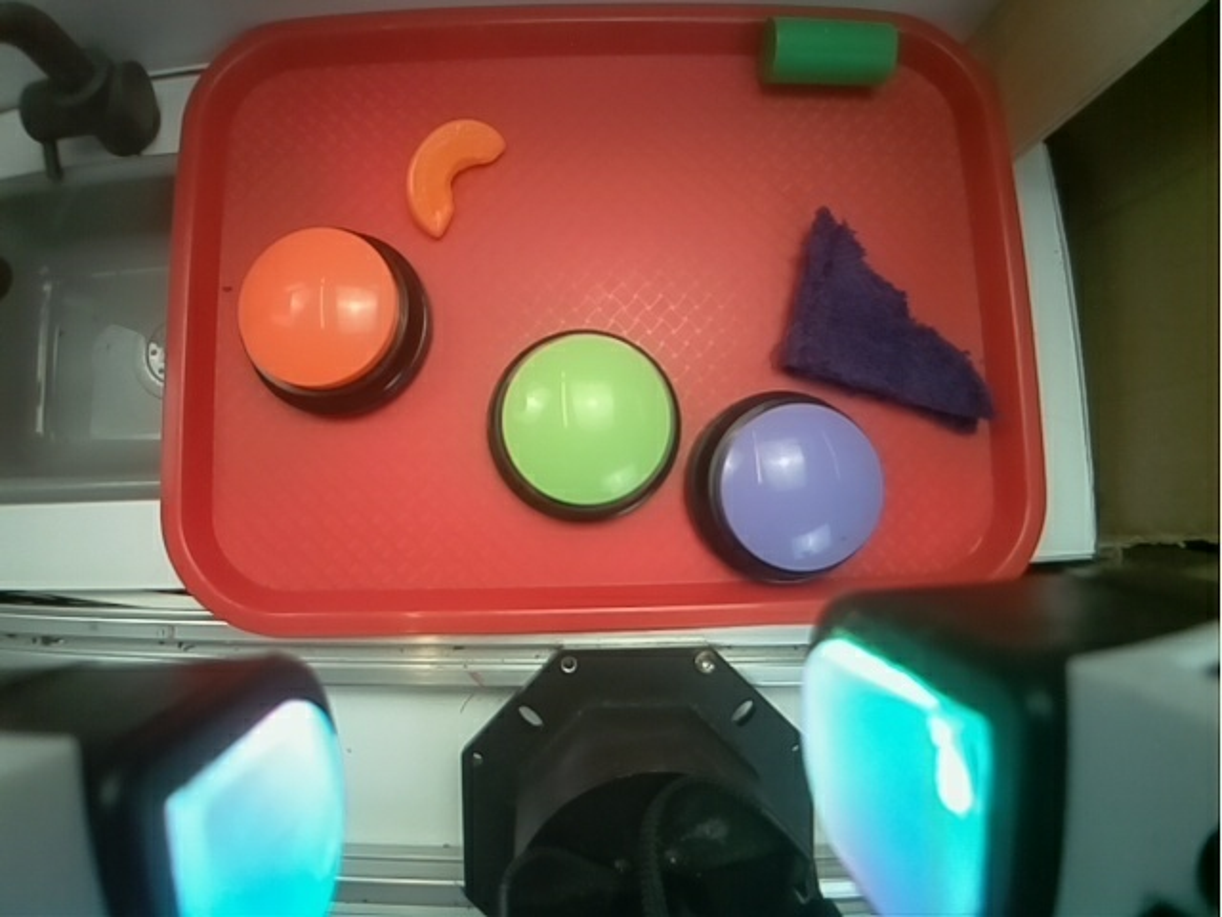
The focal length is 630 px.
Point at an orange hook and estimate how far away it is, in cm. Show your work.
Location: (453, 170)
Endpoints: (412, 216), (480, 122)
Size in the image = √((480 − 412)² + (216 − 122)²) = 116 px
Physical size ≈ 5.6 cm
Distance from the camera = focal length × physical size ÷ size in the image = 630 × 5.6 ÷ 116 = 30.4 cm
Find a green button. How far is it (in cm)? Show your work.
Location: (585, 421)
Endpoints: (505, 475), (664, 375)
Size in the image = √((664 − 505)² + (475 − 375)²) = 188 px
Physical size ≈ 7.9 cm
Distance from the camera = focal length × physical size ÷ size in the image = 630 × 7.9 ÷ 188 = 26.5 cm
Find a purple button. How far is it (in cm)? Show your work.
Location: (799, 486)
Endpoints: (694, 487), (883, 487)
Size in the image = 883 − 694 = 189 px
Physical size ≈ 8.1 cm
Distance from the camera = focal length × physical size ÷ size in the image = 630 × 8.1 ÷ 189 = 27.0 cm
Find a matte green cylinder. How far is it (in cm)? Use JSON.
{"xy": [831, 50], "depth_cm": 28.8}
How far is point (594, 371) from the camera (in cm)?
26.3
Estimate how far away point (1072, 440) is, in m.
0.31
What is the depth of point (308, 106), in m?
0.30
